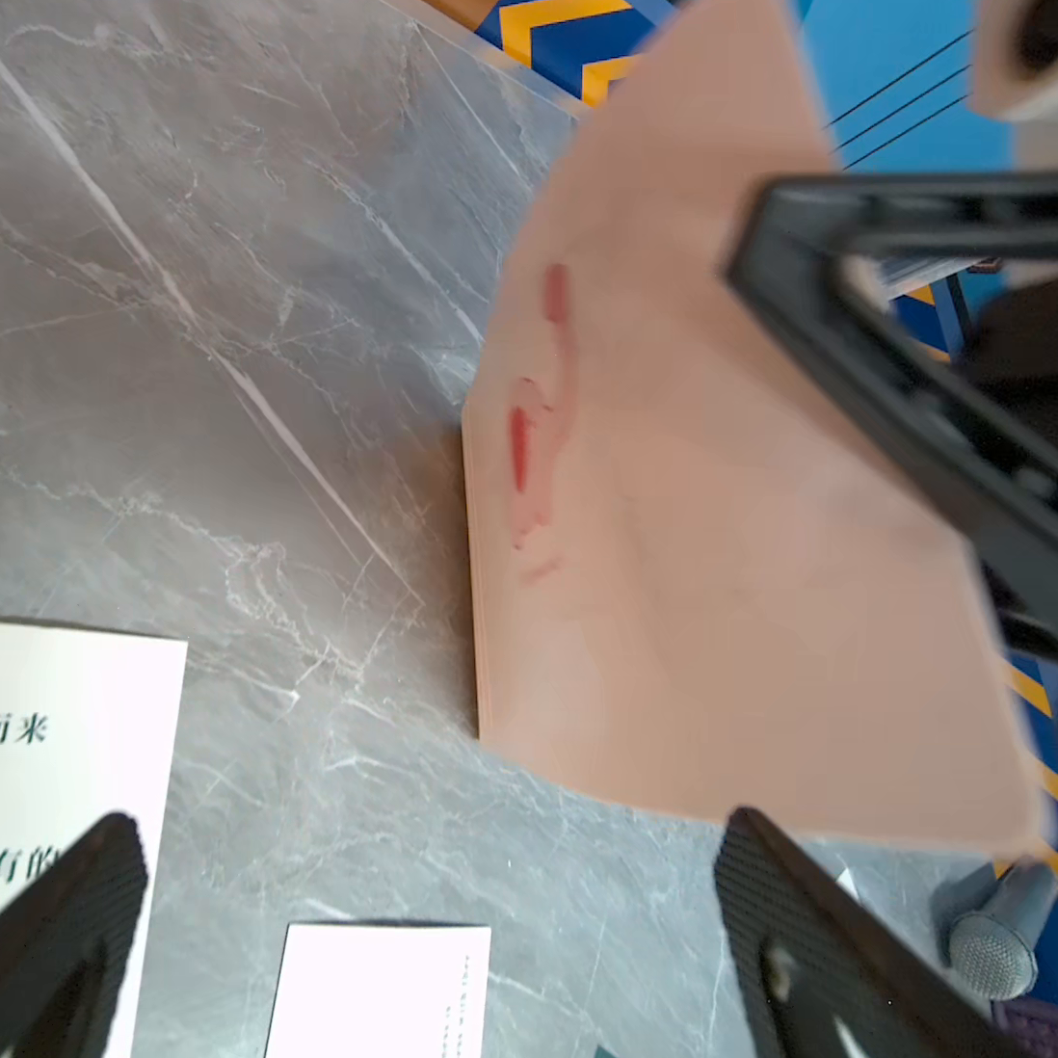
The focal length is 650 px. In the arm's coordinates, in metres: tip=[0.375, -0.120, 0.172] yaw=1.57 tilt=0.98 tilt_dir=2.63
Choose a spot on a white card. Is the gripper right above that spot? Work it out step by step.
White card: pixel (383, 991)
Going straight down, the gripper lands at: (163, 779)
Offset right in the image ≈ 0.088 m
Offset up in the image ≈ -0.072 m
Image right, in the arm's axes = (cos(yaw), sin(yaw)) = (cos(1.57), sin(1.57)) = (0.001, 1.000)
Image up, in the arm's axes = (-sin(yaw), cos(yaw)) = (-1.000, 0.001)
Move = offset right * image right + offset up * image up = 0.088 * (0.001, 1.000) + (-0.072) * (-1.000, 0.001) = (0.072, 0.088) m
New position = tip + move = (0.375, -0.120) + (0.072, 0.088) = (0.447, -0.032) m
Distance to move = sqrt(0.072^2 + 0.088^2) = 0.114 m
Lined up (within 0.02 m)? 0.114 >= 0.02, so no
